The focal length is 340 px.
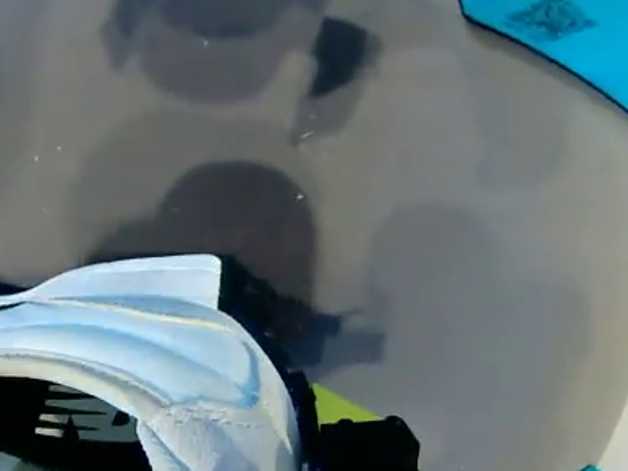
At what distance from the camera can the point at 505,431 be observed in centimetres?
19.5

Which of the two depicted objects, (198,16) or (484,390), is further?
(484,390)

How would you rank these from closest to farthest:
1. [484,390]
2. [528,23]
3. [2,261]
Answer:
[2,261] → [528,23] → [484,390]

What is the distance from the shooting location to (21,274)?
12.3 cm

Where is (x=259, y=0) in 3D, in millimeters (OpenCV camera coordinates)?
(-24, -116, 138)

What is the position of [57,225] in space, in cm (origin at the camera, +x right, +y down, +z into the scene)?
(-11.9, -0.7, 12.7)

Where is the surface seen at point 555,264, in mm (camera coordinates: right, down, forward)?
(164, 16, 188)

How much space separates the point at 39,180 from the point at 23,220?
2.2cm

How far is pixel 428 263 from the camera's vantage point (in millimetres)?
165

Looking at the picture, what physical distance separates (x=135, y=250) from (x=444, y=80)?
17.5 cm

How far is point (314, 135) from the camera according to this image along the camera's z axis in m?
0.149

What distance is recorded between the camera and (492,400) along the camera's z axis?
0.614 ft

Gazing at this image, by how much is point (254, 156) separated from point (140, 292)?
0.244 ft

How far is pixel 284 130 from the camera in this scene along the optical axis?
0.146 meters

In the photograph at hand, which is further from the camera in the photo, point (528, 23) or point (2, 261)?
point (528, 23)

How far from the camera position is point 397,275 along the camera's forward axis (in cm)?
16.2

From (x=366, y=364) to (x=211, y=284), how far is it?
94mm

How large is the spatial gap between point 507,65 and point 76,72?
0.784 ft

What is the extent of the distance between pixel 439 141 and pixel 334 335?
110 millimetres

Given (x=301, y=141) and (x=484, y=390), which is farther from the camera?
(x=484, y=390)

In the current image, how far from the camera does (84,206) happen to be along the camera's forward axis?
12.9 centimetres

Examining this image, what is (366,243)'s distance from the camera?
6.21 inches

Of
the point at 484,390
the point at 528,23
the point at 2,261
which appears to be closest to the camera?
the point at 2,261
